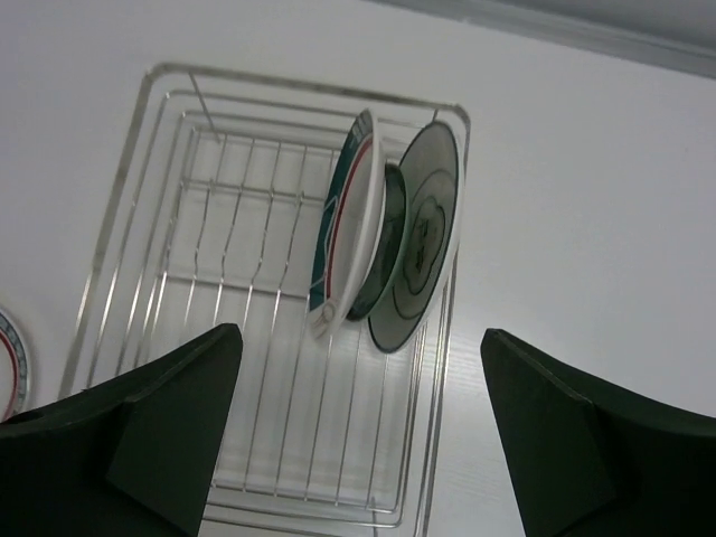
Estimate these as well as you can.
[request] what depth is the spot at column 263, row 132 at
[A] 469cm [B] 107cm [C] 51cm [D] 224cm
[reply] [C]
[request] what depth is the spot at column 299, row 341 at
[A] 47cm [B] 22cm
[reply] [A]
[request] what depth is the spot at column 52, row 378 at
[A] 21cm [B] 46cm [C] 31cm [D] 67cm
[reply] [B]
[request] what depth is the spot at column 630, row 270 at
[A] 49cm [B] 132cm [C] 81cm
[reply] [A]
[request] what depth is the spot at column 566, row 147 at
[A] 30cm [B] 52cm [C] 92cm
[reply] [B]
